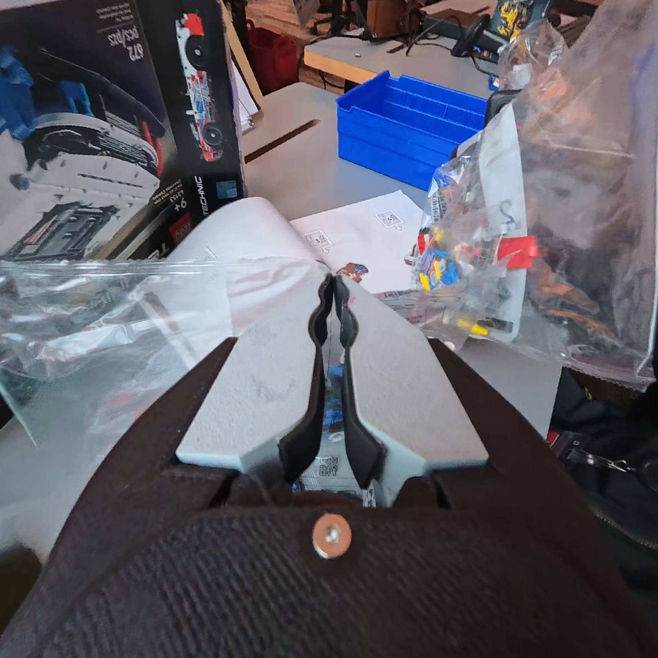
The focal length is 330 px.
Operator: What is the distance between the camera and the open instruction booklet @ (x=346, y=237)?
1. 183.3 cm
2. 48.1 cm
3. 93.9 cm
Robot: 2
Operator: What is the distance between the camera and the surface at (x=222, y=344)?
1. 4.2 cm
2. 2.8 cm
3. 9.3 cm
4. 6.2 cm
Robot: 3
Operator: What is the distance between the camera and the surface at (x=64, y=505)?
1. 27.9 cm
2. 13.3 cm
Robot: 1
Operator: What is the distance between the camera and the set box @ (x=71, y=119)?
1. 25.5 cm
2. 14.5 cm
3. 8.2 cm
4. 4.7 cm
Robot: 1
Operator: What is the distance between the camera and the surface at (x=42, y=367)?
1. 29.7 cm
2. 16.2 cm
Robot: 2
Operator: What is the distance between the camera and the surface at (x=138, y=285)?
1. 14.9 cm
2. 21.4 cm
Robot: 1
